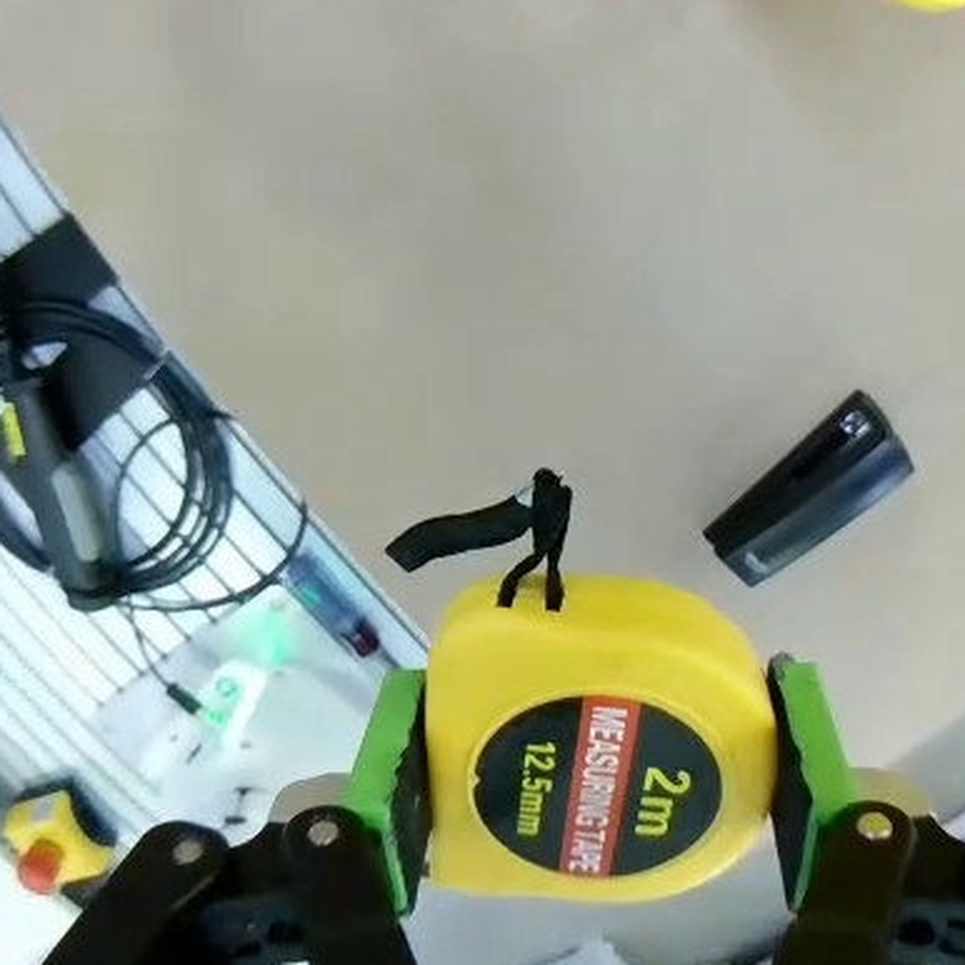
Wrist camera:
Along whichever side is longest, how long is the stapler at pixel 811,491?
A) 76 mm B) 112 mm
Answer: B) 112 mm
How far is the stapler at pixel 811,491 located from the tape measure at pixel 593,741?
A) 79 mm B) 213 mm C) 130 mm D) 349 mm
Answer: D) 349 mm
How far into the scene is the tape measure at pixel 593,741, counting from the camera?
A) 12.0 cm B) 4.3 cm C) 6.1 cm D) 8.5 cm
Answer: A) 12.0 cm
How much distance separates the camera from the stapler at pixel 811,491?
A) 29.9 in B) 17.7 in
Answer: B) 17.7 in
